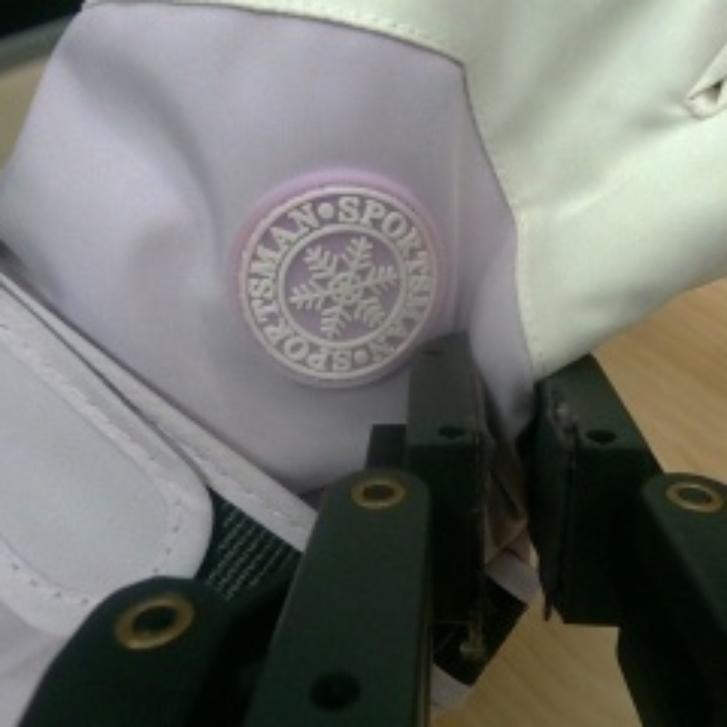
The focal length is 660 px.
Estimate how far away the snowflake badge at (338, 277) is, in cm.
8.8
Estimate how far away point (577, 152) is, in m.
0.091
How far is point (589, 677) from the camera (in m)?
0.227
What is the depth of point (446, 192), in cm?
9.0
